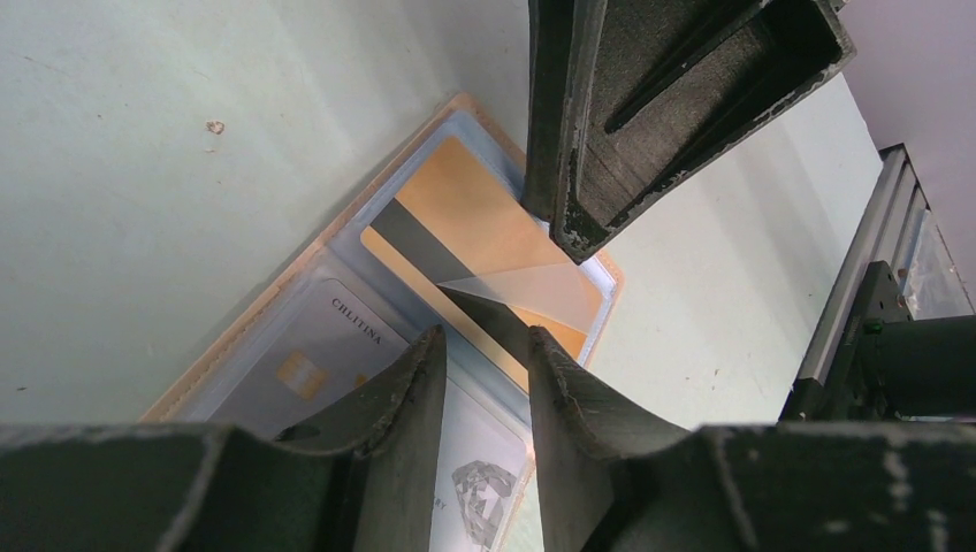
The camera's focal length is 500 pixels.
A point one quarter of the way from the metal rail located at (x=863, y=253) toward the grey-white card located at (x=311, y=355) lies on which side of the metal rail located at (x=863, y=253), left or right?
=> left
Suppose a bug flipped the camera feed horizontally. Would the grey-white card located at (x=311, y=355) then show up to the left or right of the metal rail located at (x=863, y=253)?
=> right
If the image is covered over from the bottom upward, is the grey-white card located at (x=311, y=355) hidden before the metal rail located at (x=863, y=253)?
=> yes
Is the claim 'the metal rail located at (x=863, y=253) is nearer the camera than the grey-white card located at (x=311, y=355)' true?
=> no
